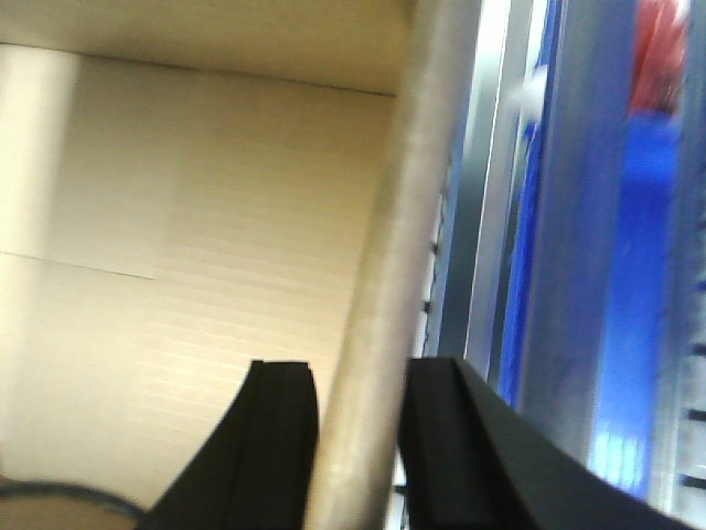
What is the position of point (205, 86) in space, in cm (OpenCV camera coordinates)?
(-8.9, -9.8, 33.3)

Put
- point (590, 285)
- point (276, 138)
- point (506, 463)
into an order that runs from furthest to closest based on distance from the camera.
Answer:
point (276, 138) → point (590, 285) → point (506, 463)

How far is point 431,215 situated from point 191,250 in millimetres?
245

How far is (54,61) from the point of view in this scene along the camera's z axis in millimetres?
343

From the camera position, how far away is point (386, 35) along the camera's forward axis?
0.218m

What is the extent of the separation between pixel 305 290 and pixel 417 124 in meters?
0.215

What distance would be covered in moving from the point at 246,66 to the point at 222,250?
4.19 inches

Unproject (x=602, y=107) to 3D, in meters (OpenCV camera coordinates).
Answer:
(0.130, -0.072, 0.285)

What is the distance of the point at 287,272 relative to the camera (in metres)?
0.313

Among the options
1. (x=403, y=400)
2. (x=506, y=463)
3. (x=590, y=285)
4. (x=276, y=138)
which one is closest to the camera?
(x=506, y=463)

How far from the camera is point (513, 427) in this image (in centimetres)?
8.7

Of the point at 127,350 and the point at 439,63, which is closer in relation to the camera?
the point at 439,63

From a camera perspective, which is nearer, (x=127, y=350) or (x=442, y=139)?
(x=442, y=139)

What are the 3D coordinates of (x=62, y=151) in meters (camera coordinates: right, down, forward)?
(-0.177, -0.058, 0.337)

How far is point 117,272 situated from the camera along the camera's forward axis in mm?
326

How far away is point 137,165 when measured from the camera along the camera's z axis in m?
0.332

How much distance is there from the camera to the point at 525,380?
0.260 meters

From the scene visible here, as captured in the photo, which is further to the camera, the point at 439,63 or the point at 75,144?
the point at 75,144

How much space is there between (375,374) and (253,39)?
0.220 metres

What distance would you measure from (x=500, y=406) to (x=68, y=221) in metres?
0.311

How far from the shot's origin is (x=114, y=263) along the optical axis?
0.327 meters

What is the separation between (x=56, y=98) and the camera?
0.340 m

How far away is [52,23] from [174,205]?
11.5 cm
